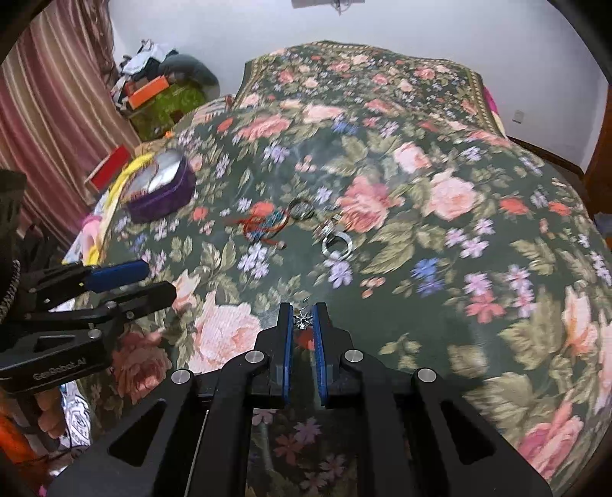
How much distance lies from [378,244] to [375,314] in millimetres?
54

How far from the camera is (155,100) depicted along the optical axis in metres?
1.069

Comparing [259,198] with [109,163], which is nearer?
[259,198]

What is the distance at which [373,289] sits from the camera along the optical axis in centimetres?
12.8

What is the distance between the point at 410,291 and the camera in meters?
0.109

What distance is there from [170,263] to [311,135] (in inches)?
7.06

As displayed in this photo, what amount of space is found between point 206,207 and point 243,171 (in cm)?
5.3

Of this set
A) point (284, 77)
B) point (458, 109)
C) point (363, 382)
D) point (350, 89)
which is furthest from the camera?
point (284, 77)

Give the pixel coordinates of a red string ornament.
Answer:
(264, 226)

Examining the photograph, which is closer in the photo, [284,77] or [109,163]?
[284,77]

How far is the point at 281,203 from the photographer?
0.678 ft

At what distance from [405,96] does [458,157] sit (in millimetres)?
442

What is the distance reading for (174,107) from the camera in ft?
3.934

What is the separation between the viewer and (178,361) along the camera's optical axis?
131 mm

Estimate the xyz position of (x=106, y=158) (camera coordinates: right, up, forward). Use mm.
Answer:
(-972, 479, 834)

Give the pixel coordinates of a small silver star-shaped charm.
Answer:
(302, 320)

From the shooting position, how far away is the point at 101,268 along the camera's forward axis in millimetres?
134

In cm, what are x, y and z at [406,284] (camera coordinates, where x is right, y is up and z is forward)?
(5.7, -1.6, 11.3)

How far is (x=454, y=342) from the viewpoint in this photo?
0.075 m
